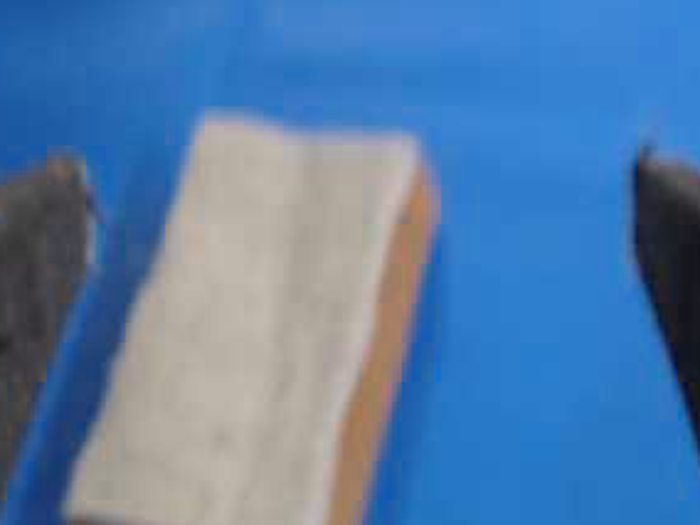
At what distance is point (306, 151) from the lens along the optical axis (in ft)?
1.131

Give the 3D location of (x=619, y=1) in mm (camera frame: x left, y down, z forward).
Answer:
(-71, -68, 408)

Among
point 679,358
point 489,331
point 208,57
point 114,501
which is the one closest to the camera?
point 679,358

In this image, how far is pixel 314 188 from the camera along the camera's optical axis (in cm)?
34.0

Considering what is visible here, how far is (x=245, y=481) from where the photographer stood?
0.306 meters

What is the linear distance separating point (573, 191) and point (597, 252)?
0.061ft

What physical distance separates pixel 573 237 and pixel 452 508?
0.074 metres

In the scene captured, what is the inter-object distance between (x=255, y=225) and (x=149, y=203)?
59mm

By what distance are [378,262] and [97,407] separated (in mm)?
76

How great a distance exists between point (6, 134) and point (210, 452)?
5.28 inches

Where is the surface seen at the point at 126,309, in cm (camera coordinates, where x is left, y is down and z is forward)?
(5.3, 1.1, 37.1)

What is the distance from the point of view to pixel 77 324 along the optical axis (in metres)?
0.370

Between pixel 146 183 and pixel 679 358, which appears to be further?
pixel 146 183

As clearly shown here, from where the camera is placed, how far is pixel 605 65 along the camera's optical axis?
1.300ft

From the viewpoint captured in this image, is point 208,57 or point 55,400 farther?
point 208,57

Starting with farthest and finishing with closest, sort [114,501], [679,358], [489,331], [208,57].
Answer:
[208,57]
[489,331]
[114,501]
[679,358]

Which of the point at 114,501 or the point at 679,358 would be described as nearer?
the point at 679,358

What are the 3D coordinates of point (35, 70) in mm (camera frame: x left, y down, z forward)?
(84, -51, 418)

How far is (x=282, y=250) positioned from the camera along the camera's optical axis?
33.3cm

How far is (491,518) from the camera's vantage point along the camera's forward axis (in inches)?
13.04

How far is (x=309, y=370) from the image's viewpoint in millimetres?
317

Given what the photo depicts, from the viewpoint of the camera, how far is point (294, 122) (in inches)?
15.69
